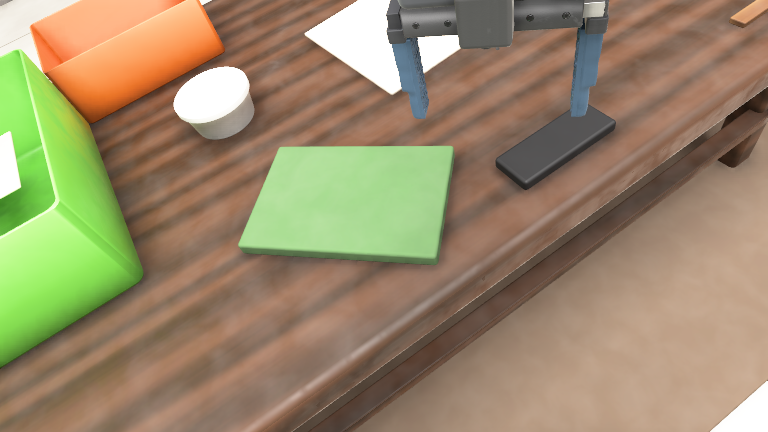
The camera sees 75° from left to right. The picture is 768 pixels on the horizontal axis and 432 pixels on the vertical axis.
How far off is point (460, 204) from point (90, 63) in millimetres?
573

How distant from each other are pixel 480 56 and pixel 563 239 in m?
0.396

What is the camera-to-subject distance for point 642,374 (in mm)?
748

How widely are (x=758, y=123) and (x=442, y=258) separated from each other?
65.3 centimetres

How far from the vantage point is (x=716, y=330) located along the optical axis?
763 mm

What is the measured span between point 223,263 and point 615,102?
0.481 metres

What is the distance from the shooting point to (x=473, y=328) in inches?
27.73

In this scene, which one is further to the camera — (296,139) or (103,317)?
(296,139)

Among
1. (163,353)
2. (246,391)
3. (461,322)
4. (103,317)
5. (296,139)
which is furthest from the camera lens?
(461,322)

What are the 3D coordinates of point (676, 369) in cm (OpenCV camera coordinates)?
(43.1, 22.6, 74.2)

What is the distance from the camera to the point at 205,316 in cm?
52.2

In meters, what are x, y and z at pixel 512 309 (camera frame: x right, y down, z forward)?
(0.184, 0.134, 0.720)

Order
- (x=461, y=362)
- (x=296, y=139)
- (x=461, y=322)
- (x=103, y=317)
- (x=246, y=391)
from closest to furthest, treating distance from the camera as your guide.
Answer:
(x=246, y=391), (x=103, y=317), (x=296, y=139), (x=461, y=322), (x=461, y=362)

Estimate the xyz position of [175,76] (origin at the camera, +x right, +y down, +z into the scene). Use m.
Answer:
(-0.331, -0.221, 0.800)

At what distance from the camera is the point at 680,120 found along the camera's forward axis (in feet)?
1.788

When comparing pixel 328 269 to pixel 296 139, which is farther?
pixel 296 139

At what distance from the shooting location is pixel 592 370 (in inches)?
30.16

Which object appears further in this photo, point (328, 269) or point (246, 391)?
point (328, 269)

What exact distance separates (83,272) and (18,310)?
0.069 m

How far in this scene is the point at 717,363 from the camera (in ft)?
2.414

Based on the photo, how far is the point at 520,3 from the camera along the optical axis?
0.984ft

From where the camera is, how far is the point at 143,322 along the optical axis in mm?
534

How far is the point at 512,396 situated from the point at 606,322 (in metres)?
0.195
